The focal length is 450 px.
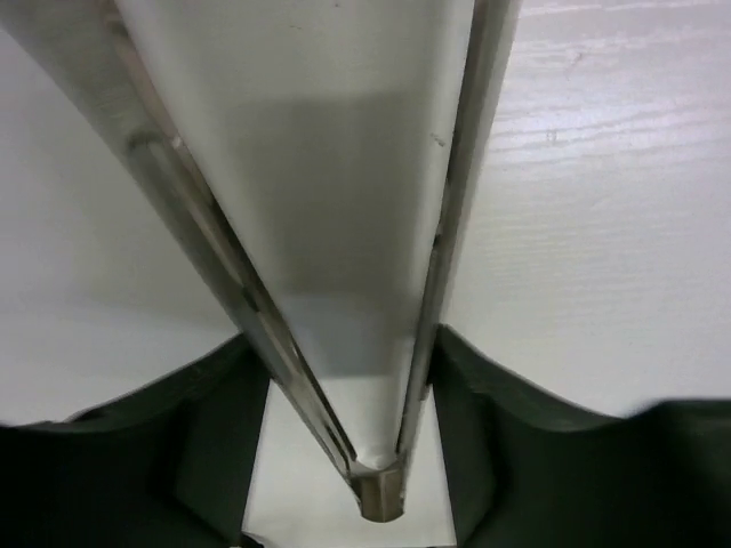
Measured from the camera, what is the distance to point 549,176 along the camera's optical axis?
110mm

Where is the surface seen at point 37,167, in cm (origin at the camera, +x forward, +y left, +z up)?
(10.9, 8.2, 2.7)

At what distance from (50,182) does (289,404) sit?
0.361 feet

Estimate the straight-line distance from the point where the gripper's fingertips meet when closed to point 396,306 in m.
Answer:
0.020

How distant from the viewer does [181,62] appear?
93mm

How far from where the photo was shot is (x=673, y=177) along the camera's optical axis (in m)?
0.110

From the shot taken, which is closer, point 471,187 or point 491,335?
point 471,187

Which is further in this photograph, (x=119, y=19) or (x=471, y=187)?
(x=471, y=187)

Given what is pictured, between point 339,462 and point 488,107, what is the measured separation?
0.155m

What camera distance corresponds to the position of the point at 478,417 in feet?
0.274

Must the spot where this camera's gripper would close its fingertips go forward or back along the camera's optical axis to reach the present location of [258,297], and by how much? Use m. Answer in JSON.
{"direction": "back", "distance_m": 0.019}

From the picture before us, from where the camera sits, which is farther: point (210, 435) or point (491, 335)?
point (491, 335)

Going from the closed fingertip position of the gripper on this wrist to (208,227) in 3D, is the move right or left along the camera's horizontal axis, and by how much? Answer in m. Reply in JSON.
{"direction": "left", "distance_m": 0.033}

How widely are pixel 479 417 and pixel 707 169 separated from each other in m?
0.086

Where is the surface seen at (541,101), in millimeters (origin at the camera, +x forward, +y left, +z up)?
(98, -38, 38)

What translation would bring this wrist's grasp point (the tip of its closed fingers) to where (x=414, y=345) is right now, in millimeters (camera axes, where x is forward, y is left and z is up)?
(3, -22, -6)

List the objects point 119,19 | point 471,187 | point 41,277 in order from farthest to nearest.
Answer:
point 41,277 > point 471,187 > point 119,19

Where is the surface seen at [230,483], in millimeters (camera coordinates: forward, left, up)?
(103, 32, -49)

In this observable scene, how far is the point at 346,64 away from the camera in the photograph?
0.307 ft

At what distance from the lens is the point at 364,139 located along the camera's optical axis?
105 mm

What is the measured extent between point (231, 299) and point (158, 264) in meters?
0.025

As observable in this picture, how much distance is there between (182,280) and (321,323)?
0.146ft

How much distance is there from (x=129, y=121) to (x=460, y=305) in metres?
0.101

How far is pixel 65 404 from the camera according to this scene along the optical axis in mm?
179

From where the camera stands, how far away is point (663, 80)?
95 millimetres

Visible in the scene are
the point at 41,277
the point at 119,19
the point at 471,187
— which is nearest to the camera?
the point at 119,19

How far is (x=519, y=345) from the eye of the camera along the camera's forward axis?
152 mm
